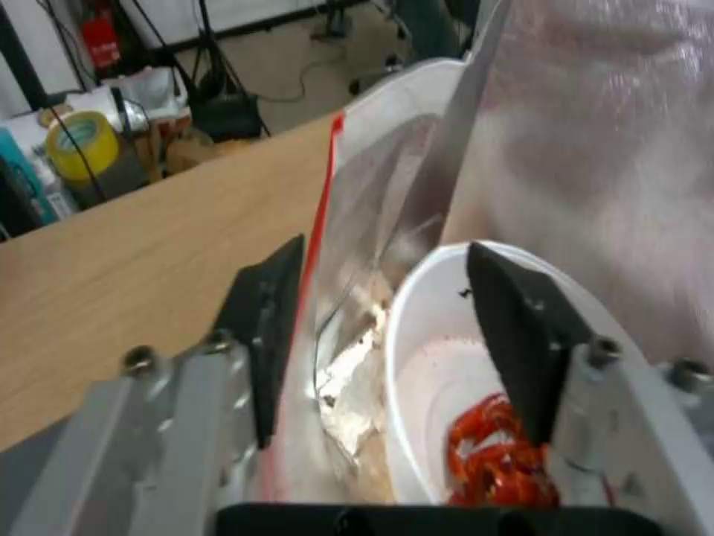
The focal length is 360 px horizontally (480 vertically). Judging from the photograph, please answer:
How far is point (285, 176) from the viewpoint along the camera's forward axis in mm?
611

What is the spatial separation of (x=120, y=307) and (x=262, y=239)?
0.194 metres

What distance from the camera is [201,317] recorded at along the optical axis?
463 millimetres

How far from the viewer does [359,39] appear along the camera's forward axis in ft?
8.468

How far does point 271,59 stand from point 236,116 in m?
0.720

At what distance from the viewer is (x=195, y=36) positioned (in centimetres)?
254.4

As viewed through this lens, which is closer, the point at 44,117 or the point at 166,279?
the point at 166,279

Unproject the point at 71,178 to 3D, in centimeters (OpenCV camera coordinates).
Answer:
(-58.7, -14.1, 74.4)

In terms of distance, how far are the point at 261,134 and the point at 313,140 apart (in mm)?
1383

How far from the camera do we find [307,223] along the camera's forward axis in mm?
556

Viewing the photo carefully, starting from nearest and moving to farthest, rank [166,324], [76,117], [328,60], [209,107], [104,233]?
[166,324], [104,233], [76,117], [209,107], [328,60]

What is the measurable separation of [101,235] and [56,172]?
353 mm

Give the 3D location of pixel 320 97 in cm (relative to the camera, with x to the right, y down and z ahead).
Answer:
(-20.8, -77.0, 217.5)

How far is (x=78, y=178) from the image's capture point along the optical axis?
0.744m

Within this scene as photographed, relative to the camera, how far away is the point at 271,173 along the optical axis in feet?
2.017

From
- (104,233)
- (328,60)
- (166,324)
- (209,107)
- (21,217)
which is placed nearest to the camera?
(166,324)

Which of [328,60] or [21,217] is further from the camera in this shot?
[328,60]

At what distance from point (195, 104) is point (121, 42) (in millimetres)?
532

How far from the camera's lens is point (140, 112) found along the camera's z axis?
4.358 ft

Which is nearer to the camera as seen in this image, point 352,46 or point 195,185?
point 195,185

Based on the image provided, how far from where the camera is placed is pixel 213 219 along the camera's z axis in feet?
1.819

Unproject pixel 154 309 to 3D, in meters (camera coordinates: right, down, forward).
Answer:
(-0.260, 0.039, 0.468)

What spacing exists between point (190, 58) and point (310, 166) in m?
2.255
